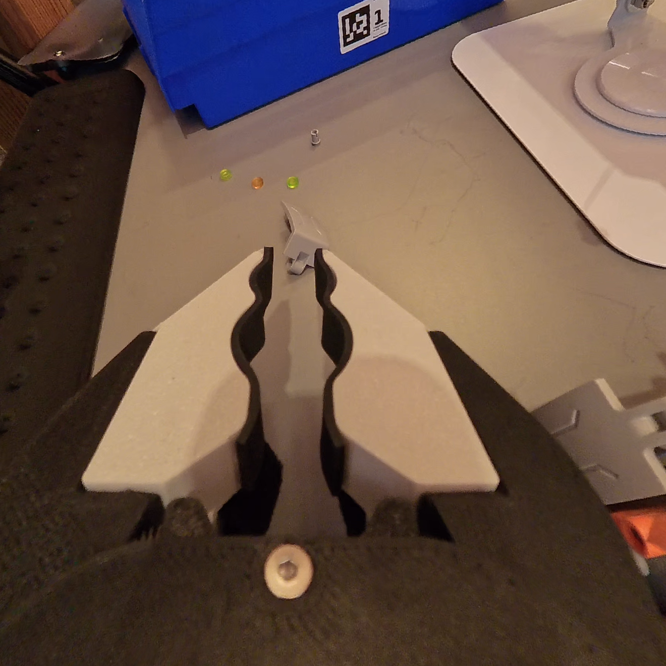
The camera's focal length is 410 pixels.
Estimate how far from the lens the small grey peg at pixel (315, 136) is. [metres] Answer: 0.263 metres
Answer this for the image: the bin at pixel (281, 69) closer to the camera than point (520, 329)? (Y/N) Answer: N
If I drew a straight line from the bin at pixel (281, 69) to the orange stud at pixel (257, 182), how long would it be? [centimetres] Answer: 9.3 centimetres
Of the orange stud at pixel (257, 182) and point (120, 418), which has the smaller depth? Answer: Point (120, 418)
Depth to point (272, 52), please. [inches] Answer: 10.2 inches
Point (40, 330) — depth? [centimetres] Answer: 20.3 centimetres
